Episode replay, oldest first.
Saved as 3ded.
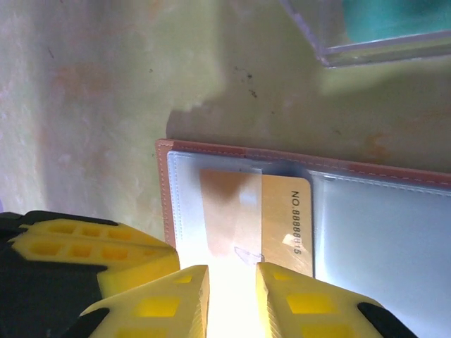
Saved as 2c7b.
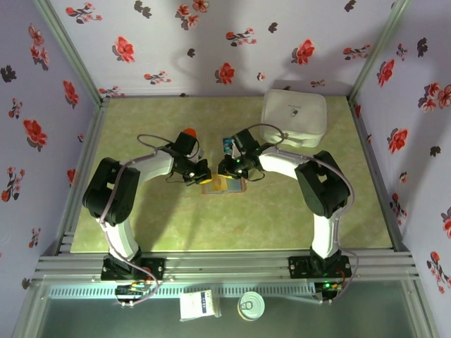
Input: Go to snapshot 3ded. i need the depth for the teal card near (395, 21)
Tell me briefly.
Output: 72 mm, roughly.
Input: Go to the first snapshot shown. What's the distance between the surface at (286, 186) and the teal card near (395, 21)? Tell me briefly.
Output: Best guess: 62 mm.
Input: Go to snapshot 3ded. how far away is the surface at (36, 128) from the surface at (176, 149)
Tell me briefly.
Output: Close to 208 mm.
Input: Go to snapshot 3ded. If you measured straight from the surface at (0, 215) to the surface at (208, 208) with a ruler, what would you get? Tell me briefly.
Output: About 91 mm apart.
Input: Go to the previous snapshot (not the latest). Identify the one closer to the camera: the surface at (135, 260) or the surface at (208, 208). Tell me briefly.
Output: The surface at (135, 260) is closer to the camera.
